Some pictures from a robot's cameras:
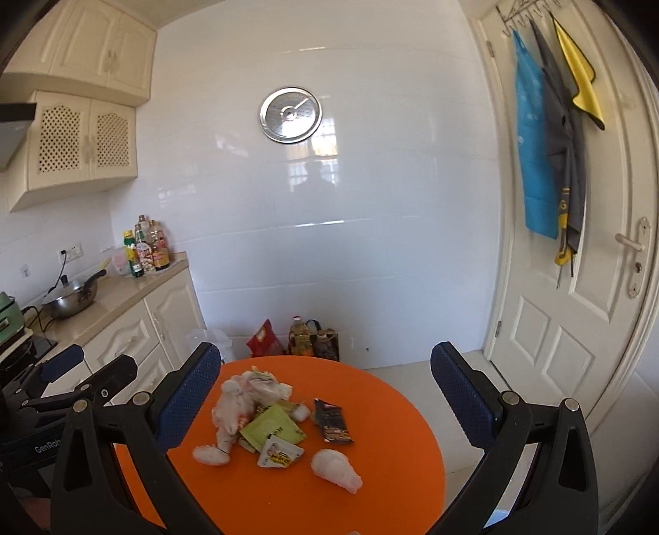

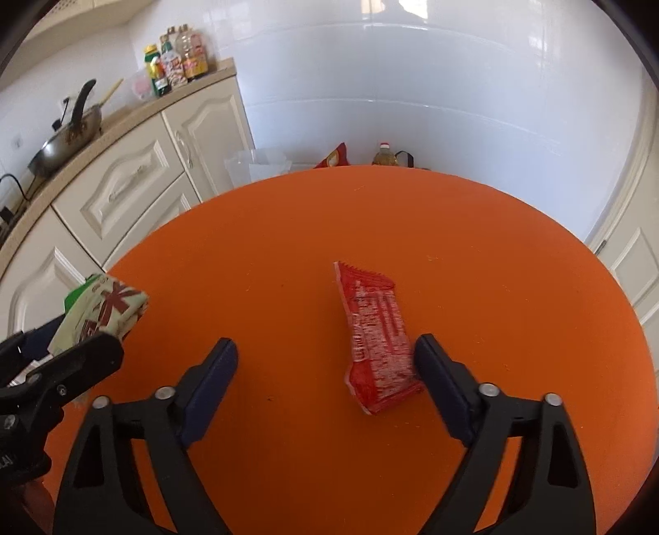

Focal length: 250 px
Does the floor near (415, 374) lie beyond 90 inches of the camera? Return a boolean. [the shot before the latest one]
false
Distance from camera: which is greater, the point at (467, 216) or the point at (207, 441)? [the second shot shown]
the point at (467, 216)
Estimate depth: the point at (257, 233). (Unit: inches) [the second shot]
6.3 inches
